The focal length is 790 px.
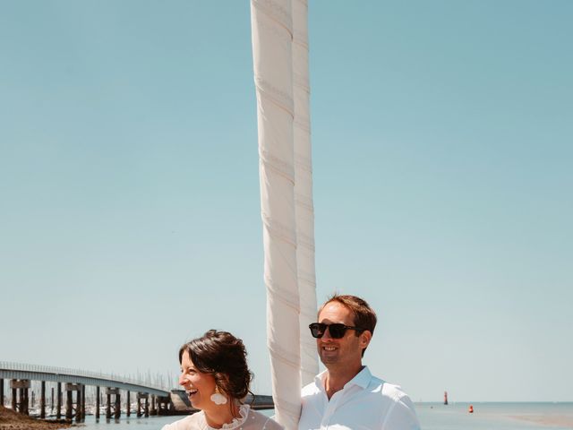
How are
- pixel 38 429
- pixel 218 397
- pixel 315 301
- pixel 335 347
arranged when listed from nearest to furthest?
pixel 218 397 → pixel 335 347 → pixel 315 301 → pixel 38 429

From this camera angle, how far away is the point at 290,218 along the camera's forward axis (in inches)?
189

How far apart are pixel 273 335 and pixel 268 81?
154cm

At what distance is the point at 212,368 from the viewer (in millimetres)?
3811

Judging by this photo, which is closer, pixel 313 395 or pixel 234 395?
pixel 234 395

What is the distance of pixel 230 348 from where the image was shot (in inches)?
152

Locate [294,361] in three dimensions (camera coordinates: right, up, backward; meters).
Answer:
(0.05, -0.88, -4.75)

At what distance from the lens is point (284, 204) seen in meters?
4.77

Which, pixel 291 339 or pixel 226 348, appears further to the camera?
pixel 291 339

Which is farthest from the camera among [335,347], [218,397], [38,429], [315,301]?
[38,429]

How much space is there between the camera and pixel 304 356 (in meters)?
5.39

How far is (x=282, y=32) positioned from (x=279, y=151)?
0.76 metres

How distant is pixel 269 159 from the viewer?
15.7ft

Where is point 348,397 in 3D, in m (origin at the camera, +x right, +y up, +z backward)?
(0.35, -1.02, -4.42)

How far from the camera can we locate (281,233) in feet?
15.6

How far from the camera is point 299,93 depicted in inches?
247

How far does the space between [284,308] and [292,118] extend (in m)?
1.18

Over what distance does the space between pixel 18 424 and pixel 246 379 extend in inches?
2079

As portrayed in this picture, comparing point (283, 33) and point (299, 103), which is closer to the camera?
point (283, 33)

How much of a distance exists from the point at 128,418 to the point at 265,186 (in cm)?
7807

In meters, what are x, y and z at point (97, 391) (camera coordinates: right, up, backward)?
(-17.41, -16.26, -72.38)

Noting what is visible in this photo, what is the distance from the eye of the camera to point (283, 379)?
4.69m

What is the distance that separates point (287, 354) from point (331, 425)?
539 mm
